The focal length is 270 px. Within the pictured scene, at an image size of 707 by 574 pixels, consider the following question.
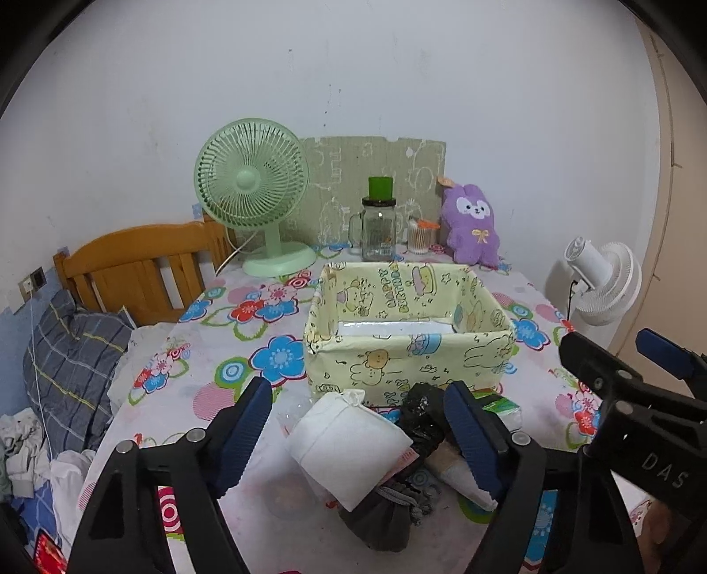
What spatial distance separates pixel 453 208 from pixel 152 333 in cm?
79.7

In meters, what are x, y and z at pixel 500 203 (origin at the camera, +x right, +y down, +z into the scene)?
(0.408, -0.298, 0.653)

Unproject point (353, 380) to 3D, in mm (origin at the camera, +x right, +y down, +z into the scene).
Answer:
(-3, 67, 247)

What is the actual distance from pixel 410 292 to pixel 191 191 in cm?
65.3

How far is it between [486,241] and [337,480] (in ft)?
1.893

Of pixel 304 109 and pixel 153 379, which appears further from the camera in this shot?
pixel 304 109

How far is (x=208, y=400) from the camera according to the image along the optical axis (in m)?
0.276

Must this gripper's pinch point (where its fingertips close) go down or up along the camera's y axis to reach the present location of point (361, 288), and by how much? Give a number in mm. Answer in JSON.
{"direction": "up", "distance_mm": 61}

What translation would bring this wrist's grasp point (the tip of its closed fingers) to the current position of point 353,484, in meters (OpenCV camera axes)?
(-0.002, 0.088, 0.031)

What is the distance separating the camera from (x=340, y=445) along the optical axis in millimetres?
181

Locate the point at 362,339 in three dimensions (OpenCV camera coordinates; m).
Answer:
(0.005, 0.025, 0.223)

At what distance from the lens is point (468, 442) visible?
0.083 m

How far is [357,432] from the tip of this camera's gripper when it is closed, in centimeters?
8.0

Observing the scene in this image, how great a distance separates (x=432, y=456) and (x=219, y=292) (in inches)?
18.90

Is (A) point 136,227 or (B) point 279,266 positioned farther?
(A) point 136,227

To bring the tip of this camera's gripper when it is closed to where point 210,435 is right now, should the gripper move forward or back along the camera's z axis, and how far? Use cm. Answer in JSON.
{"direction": "back", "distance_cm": 6.0}

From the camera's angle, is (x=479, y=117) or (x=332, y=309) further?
(x=479, y=117)

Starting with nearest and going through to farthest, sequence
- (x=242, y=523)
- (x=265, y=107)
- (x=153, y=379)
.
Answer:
(x=242, y=523), (x=153, y=379), (x=265, y=107)

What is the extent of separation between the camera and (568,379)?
0.281m

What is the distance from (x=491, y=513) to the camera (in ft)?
0.535

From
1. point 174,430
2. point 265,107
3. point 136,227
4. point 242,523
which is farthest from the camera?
point 136,227

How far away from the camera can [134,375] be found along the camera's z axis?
0.397m

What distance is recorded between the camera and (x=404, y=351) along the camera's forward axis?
22.9 centimetres

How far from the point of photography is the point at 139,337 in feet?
1.759

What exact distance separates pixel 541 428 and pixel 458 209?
0.509m

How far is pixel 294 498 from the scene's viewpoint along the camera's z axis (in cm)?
18.9

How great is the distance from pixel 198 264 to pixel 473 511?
0.841 meters
